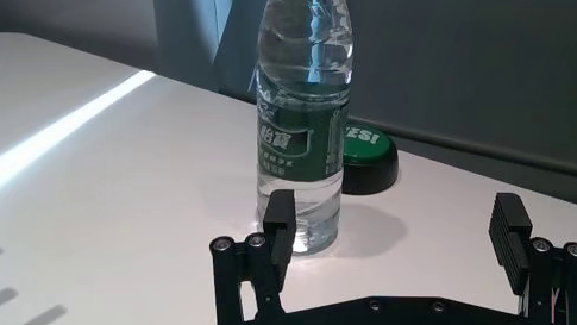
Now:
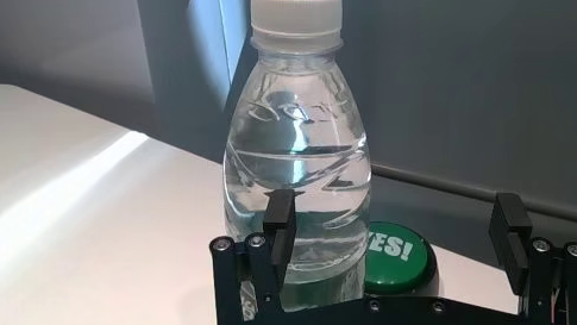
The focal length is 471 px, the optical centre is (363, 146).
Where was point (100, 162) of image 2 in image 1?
[119, 89]
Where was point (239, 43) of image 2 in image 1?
[227, 5]
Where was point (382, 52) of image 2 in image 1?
[351, 24]
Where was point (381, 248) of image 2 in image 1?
[356, 135]
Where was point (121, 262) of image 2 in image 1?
[153, 151]
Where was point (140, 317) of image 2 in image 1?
[175, 181]
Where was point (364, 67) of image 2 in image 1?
hidden
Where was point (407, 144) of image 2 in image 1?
[372, 108]
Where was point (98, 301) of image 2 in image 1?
[140, 172]
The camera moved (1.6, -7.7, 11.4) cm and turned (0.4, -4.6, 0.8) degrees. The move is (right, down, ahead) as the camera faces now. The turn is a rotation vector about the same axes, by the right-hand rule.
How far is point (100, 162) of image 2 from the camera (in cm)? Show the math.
Match in image 1: (119, 89)
Lens distortion: small
Without the rotation = (119, 89) rotated by (-0.4, 4.6, -0.8) degrees = (165, 97)
Shift in x = 165 - 100 = 65 px
Pixels from centre = 165 - 363 = -198 px
Depth = (focal length · move right - pixels from centre · move ahead) / shift = (471 · 1.6 - (-198) · 11.4) / 65 = (753.6 - (-2257.2)) / 65 = 3010.8 / 65 = 46.3 cm
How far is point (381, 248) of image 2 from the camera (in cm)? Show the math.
Match in image 1: (356, 135)
Lens distortion: small
Without the rotation = (356, 135) rotated by (-0.4, 4.6, -0.8) degrees = (394, 138)
Shift in y = 138 - 248 = -110 px
Pixels from centre = 138 - 146 = -8 px
Depth = (focal length · move down - pixels from centre · move ahead) / shift = (471 · (-7.7) - (-8) · 11.4) / (-110) = (-3626.7 - (-91.2)) / (-110) = -3535.5 / (-110) = 32.1 cm
